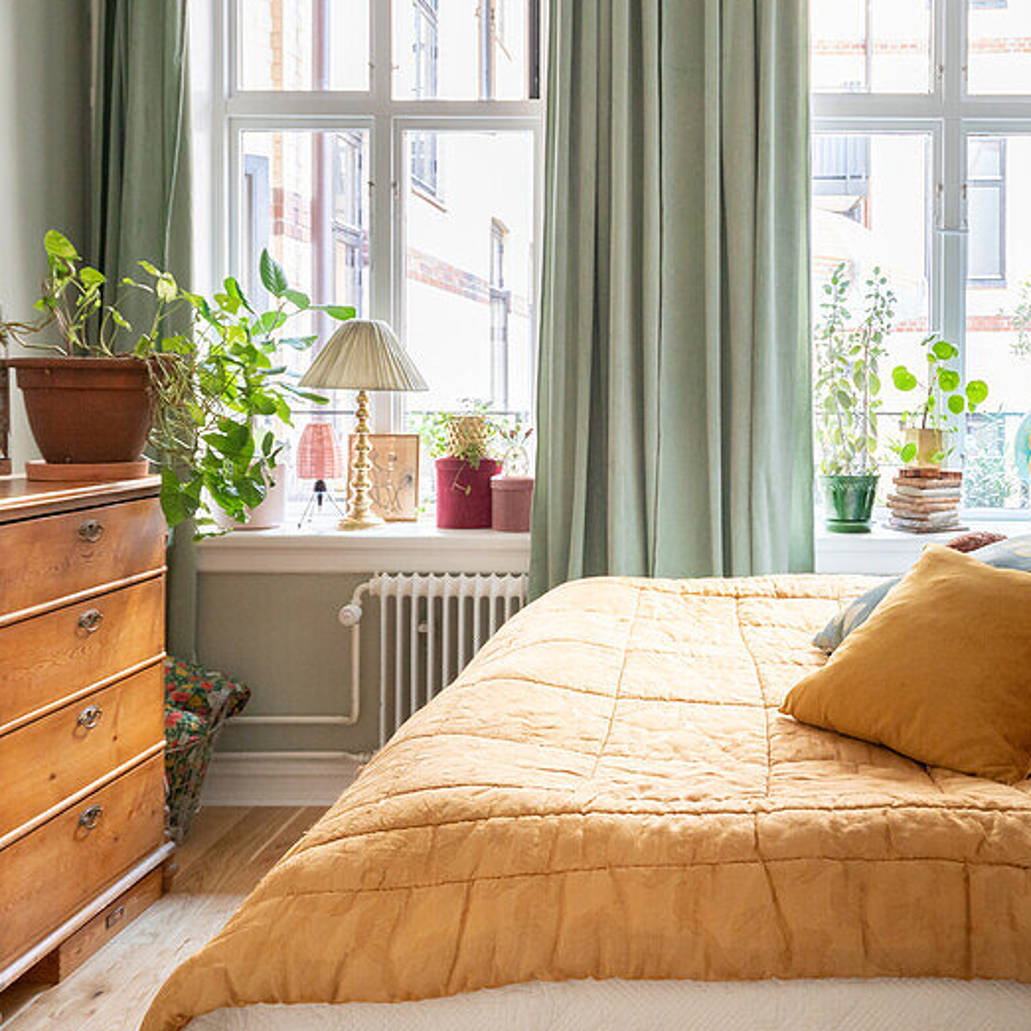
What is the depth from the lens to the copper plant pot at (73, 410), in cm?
264.5
